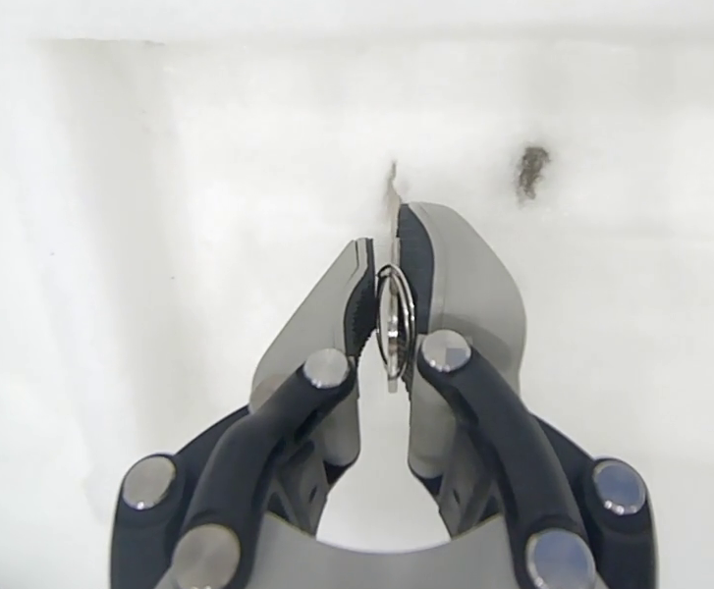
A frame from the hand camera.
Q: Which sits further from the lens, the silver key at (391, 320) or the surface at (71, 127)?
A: the surface at (71, 127)
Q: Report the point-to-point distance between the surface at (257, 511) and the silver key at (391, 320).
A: approximately 5.3 centimeters
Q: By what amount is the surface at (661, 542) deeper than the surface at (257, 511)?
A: approximately 10.1 centimeters
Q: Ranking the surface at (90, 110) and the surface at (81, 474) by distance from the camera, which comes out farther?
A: the surface at (81, 474)
